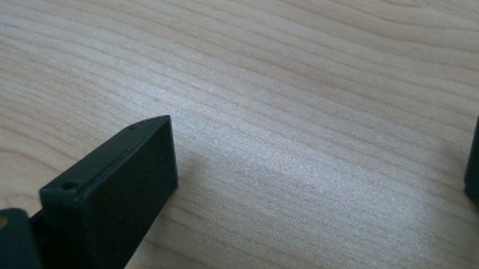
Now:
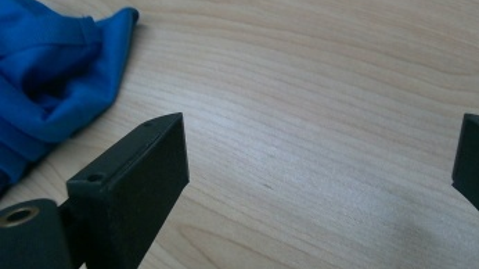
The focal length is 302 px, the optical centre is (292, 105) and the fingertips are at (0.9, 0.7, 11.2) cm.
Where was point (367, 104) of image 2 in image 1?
[290, 37]
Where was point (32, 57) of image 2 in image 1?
out of view
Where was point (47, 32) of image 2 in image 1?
out of view
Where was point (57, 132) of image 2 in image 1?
out of view
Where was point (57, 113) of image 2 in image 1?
out of view
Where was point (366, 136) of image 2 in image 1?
[285, 76]
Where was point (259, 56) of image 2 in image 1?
out of view
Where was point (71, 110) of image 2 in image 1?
out of view
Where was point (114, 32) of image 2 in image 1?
out of view
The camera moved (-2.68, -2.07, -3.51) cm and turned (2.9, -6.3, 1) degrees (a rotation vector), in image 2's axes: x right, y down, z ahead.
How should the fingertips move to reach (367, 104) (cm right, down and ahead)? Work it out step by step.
Same point in image 1: (290, 37)
Lens distortion: small
With the camera's turn undone = (290, 37) rotated by (-2.9, 6.3, -1) degrees = (322, 52)
Parallax in y = 52 - 104 = -52 px
Pixels from centre = 52 - 105 = -53 px
Depth = (focal length × move down - pixels from centre × move ahead) / parallax = (302 × (-2.07) - (-53) × (-3.51)) / (-52) = (-625.14 - 186.03) / (-52) = -811.17 / (-52) = 15.6 cm
Right of the camera = (x - centre x) × depth / focal length = (367 - 292) × 15.6 / 302 = 3.9 cm
Down from the camera = (y - centre y) × depth / focal length = (104 - 105) × 15.6 / 302 = -0.1 cm
Offset = (right, down, depth) - fingertips = (3.9, -0.1, 15.6) - (0.9, 0.7, 11.2) = (3.0, -0.8, 4.4) cm
Between the fingers? no
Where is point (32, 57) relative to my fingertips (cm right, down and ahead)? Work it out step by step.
Same point in image 1: out of view, so can't triangulate
Estimated depth ≈ 15.1 cm
Right of the camera ≈ -13.2 cm
Down from the camera ≈ -2.4 cm
Offset = (right, down, depth) - fingertips = (-13.2, -2.4, 15.1) - (0.9, 0.7, 11.2) = (-14.1, -3.1, 3.9) cm
Between the fingers? no
